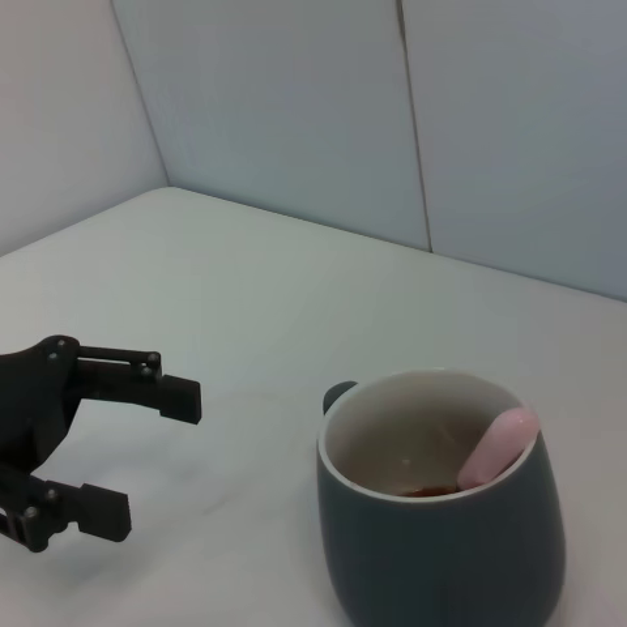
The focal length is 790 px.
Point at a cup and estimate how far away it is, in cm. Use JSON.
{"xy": [444, 521], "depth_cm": 25.9}
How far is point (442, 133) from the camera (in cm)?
52.2
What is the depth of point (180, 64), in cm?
71.4
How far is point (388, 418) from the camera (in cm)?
32.5
